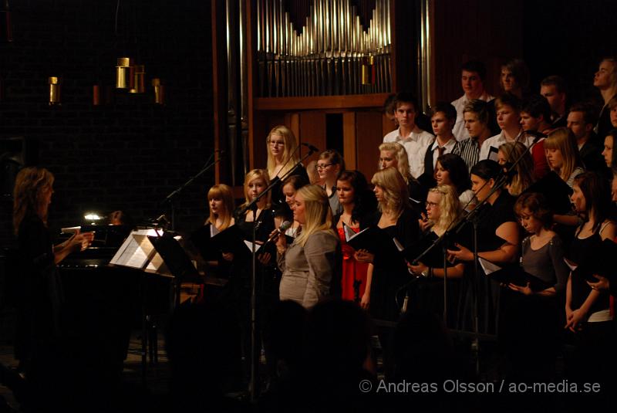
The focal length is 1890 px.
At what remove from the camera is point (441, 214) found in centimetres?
1130

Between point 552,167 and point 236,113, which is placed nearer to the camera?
point 552,167

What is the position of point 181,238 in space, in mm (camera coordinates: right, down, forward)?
(-792, 202, 11805)

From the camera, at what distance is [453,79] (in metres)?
17.0

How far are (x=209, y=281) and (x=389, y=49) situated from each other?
232 inches

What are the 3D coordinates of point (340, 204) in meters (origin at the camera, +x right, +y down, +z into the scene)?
(0.23, -0.01, 13.33)

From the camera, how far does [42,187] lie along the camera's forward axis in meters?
12.1

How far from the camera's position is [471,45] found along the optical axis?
17000 millimetres

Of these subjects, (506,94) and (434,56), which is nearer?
(506,94)

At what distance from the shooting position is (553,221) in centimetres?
1117

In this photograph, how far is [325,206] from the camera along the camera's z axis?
10.9m

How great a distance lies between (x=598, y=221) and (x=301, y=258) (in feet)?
5.75

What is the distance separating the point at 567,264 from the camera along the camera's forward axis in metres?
10.7

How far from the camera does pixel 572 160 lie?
1129cm

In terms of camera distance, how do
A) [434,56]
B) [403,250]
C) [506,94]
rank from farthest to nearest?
[434,56], [506,94], [403,250]

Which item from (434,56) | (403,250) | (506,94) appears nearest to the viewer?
(403,250)

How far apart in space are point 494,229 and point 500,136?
1.65 meters

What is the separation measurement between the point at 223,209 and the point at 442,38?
433cm

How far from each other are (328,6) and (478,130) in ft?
16.5

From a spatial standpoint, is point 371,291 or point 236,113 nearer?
point 371,291

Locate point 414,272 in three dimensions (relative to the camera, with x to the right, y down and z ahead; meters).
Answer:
(0.64, 0.40, 11.42)

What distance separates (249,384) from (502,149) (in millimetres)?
2157

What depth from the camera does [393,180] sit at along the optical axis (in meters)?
11.9
